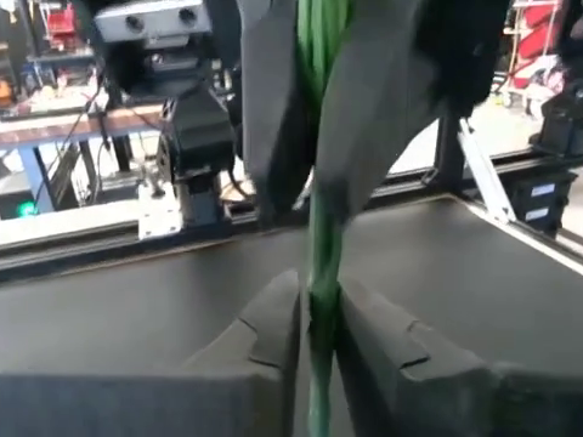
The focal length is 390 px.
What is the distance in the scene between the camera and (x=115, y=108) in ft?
4.524

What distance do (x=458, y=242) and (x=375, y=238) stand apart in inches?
3.73

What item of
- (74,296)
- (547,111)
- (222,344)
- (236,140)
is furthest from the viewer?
(547,111)

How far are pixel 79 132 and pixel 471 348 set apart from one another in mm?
1437

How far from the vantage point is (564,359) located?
0.302 metres

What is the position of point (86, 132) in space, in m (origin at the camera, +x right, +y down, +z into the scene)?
(-0.723, -0.302, 1.370)

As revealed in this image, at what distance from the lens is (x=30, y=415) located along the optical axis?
0.115 feet

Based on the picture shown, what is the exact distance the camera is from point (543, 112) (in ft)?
2.211

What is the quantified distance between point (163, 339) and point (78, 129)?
1.277 meters

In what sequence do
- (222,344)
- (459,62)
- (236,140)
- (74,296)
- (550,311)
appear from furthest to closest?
(236,140) > (74,296) > (550,311) > (459,62) > (222,344)

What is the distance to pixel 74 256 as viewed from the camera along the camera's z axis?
44.9 cm

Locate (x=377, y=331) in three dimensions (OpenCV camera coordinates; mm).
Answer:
(15, 20, 70)

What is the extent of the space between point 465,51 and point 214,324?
31.3 centimetres

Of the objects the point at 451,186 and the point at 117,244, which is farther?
the point at 451,186

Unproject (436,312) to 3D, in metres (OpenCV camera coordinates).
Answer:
(0.131, 0.085, 0.355)

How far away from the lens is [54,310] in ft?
1.256

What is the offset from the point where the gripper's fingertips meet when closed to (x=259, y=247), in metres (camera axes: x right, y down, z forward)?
(-0.047, 0.014, 0.365)

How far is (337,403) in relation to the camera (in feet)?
0.899

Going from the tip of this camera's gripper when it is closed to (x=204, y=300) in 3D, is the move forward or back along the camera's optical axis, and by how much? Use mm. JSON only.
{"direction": "forward", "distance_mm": 276}

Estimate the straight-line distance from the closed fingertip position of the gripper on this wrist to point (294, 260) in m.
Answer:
0.334

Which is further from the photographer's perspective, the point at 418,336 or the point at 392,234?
the point at 392,234

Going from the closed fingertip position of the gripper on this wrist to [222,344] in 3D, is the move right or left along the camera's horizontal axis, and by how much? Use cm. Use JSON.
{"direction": "left", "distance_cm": 1.9}

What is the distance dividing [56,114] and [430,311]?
153.2 centimetres

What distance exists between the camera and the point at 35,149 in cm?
140.7

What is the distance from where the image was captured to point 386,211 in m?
0.544

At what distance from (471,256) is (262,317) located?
41.5 centimetres

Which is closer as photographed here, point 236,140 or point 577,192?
point 236,140
